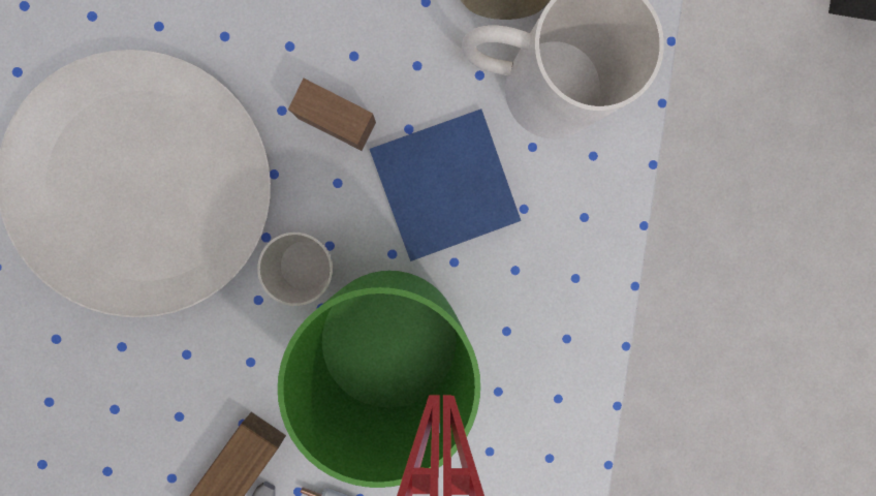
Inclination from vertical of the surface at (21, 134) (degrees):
60
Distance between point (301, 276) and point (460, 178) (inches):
5.6
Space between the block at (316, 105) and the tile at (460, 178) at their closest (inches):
0.2
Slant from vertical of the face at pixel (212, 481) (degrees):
90
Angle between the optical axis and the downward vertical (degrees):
4
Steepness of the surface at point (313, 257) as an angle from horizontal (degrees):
0
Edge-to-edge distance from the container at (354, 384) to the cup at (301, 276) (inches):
0.2
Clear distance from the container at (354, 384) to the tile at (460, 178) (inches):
0.4
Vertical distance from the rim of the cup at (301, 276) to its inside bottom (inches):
1.4
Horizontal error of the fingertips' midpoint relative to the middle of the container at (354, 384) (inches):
2.0
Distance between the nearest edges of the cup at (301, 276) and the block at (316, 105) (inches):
2.9
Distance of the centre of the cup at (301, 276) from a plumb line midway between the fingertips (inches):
3.6
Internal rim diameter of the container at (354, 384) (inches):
4.2
